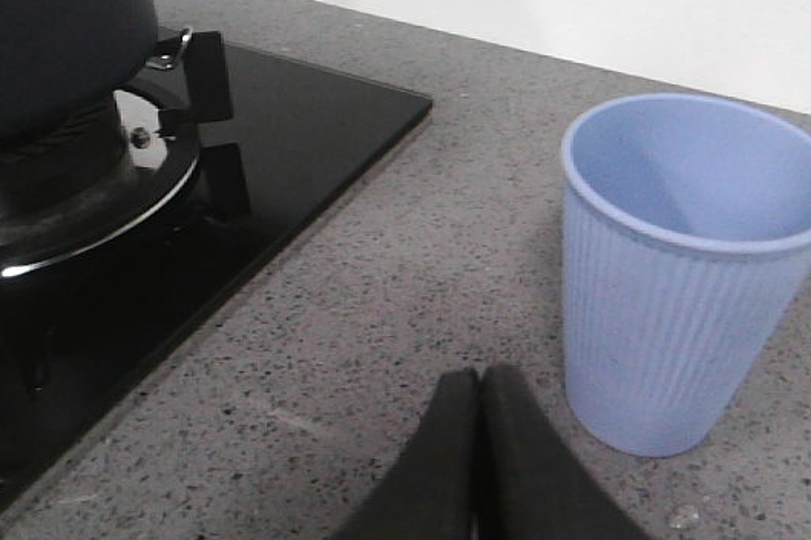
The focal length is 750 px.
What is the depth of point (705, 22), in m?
0.468
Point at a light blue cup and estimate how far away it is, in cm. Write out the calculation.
Pixel: (705, 204)
Endpoints: (567, 394), (748, 106)
Span in the image = √((748 - 567)² + (394 - 106)²) = 340 px
Actual span ≈ 11.9 cm
Distance = focal length × actual span / span in the image = 750 × 11.9 / 340 = 26.2 cm
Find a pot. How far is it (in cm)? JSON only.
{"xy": [75, 32], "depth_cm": 29.5}
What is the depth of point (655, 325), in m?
0.219
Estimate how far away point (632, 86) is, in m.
0.493
